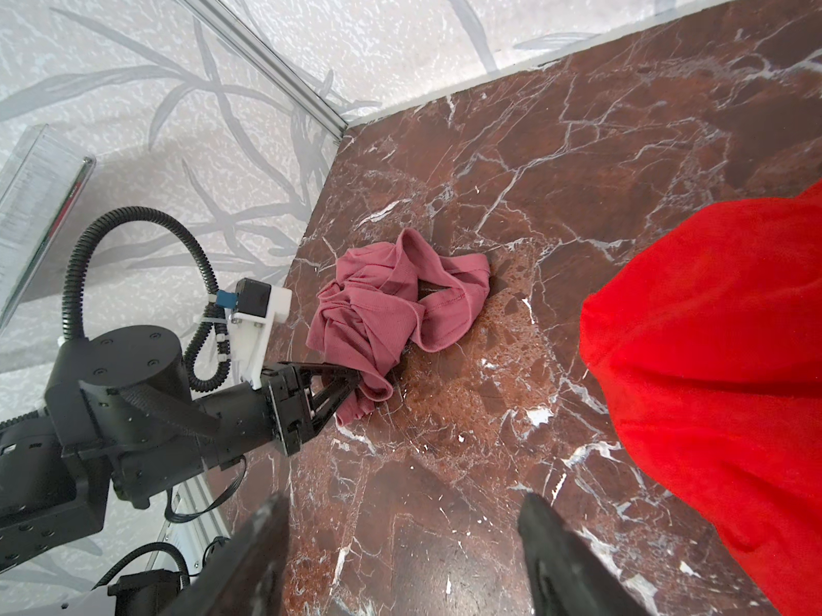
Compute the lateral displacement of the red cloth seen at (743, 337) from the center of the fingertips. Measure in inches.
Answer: Best guess: 6.6 in right.
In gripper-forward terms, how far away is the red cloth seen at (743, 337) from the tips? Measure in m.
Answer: Roughly 0.082 m.
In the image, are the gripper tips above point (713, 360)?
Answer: No.
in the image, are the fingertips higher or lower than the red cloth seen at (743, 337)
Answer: The fingertips are lower in the image.
